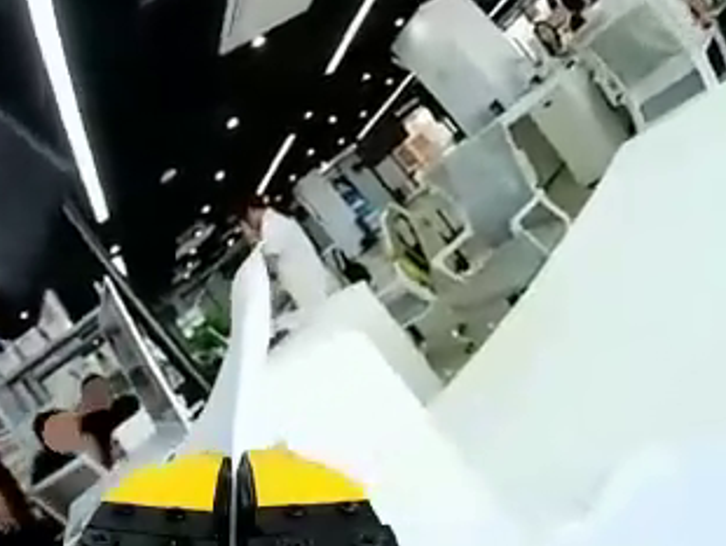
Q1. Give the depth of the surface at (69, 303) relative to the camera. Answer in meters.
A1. around 4.528 meters

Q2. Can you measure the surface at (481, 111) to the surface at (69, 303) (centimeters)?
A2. around 532.3 centimeters

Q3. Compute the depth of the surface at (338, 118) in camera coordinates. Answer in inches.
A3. around 202.0 inches

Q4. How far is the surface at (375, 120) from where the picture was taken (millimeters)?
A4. around 5259 millimeters

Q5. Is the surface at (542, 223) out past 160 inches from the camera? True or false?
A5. false

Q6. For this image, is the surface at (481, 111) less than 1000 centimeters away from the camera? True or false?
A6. true

